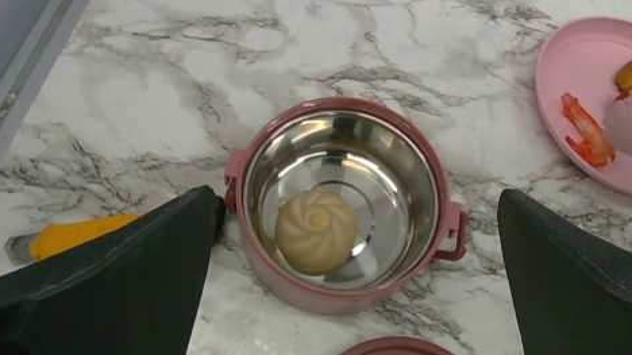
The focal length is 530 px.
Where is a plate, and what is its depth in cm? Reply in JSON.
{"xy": [581, 60], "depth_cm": 53.8}
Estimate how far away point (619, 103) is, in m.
0.408
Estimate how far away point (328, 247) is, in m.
0.368
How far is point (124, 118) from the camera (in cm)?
42.1
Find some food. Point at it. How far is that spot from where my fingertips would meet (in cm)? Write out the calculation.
Where the fingertips would meet: at (355, 201), depth ≈ 14.9 cm
Food: at (316, 223), depth ≈ 36.7 cm
Forward = object depth - fingertip depth = 36.7 - 14.9 = 21.8 cm
Right of the fingertips ≈ -3.7 cm
Down from the fingertips ≈ 4.3 cm
Total distance = √(forward² + right² + down²) = √(21.8² + (-3.7)² + 4.3²) = 22.5 cm
